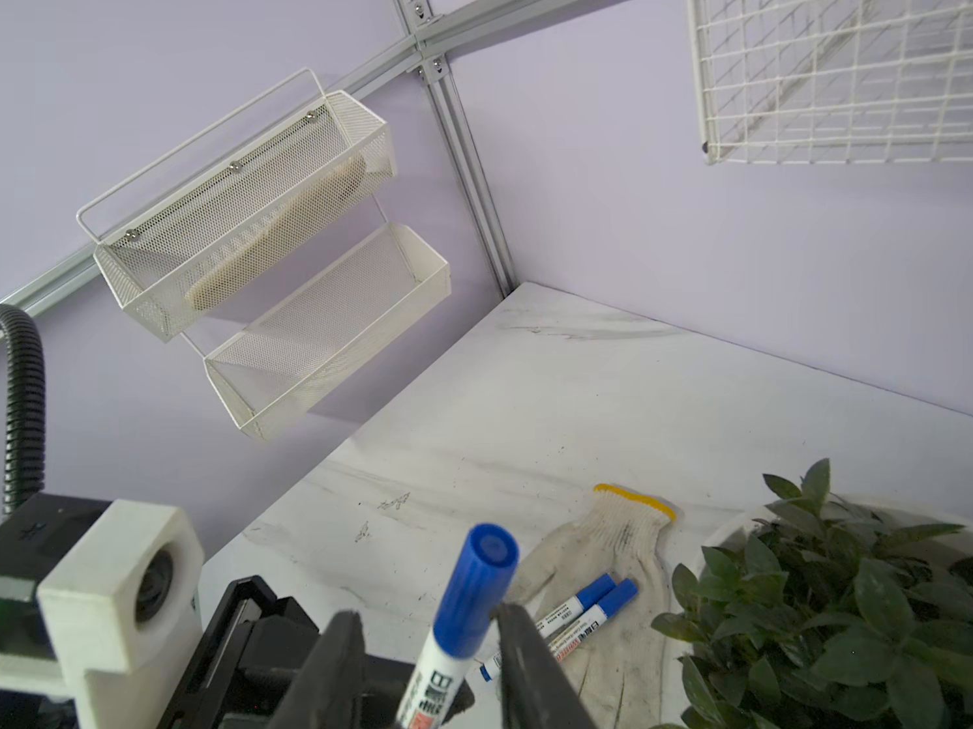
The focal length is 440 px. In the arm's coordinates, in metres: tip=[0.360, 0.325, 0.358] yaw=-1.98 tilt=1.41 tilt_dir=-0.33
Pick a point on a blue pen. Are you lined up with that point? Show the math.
Blue pen: at (434, 693)
Spot straight below the gripper: (454, 668)
Error right in the image ~ -0.012 m
Error up in the image ~ 0.002 m
Image right, in the arm's axes = (cos(yaw), sin(yaw)) = (cos(-1.98), sin(-1.98)) = (-0.398, -0.917)
Image up, in the arm's axes = (-sin(yaw), cos(yaw)) = (0.917, -0.398)
Move = error right * image right + error up * image up = -0.012 * (-0.398, -0.917) + 0.002 * (0.917, -0.398) = (0.007, 0.010) m
Goal = tip + move = (0.360, 0.325) + (0.007, 0.010) = (0.367, 0.335) m
Length of the move = sqrt(0.007**2 + 0.010**2) = 0.012 m
Lined up (within 0.02 m)? 0.012 < 0.02, so yes
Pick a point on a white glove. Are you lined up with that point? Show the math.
White glove: at (612, 669)
Spot straight below the gripper: (454, 668)
Error right in the image ~ 0.024 m
Error up in the image ~ 0.103 m
Image right, in the arm's axes = (cos(yaw), sin(yaw)) = (cos(-1.98), sin(-1.98)) = (-0.398, -0.917)
Image up, in the arm's axes = (-sin(yaw), cos(yaw)) = (0.917, -0.398)
Move = error right * image right + error up * image up = 0.024 * (-0.398, -0.917) + 0.103 * (0.917, -0.398) = (0.085, -0.063) m
Goal = tip + move = (0.360, 0.325) + (0.085, -0.063) = (0.445, 0.262) m
Length of the move = sqrt(0.085**2 + (-0.063)**2) = 0.106 m
Lined up (within 0.02 m)? 0.106 >= 0.02, so no
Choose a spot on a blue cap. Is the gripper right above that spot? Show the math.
Blue cap: at (621, 595)
Spot straight below the gripper: (454, 668)
Error right in the image ~ 0.049 m
Error up in the image ~ 0.149 m
Image right, in the arm's axes = (cos(yaw), sin(yaw)) = (cos(-1.98), sin(-1.98)) = (-0.398, -0.917)
Image up, in the arm's axes = (-sin(yaw), cos(yaw)) = (0.917, -0.398)
Move = error right * image right + error up * image up = 0.049 * (-0.398, -0.917) + 0.149 * (0.917, -0.398) = (0.117, -0.104) m
Goal = tip + move = (0.360, 0.325) + (0.117, -0.104) = (0.477, 0.221) m
Length of the move = sqrt(0.117**2 + (-0.104)**2) = 0.157 m
Lined up (within 0.02 m)? 0.157 >= 0.02, so no
